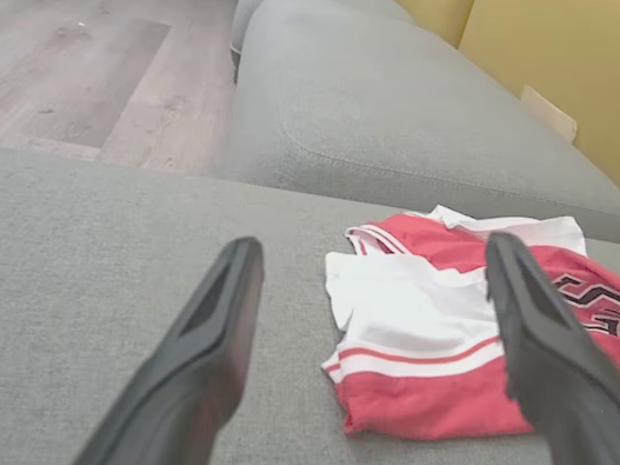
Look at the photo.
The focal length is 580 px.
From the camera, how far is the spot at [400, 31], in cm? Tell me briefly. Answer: Approximately 138 centimeters.
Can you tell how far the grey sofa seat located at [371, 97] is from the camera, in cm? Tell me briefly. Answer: 81 centimeters, roughly.
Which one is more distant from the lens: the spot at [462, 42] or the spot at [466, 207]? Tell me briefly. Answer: Farther: the spot at [462, 42]
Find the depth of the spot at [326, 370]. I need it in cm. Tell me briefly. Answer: Depth: 29 centimeters.
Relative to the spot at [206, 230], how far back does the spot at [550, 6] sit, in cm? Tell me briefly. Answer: By about 81 centimeters.
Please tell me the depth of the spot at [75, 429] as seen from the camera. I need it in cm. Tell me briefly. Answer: Looks like 24 centimeters.
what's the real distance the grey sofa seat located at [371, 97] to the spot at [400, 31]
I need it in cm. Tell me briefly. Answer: 66 centimeters or so.
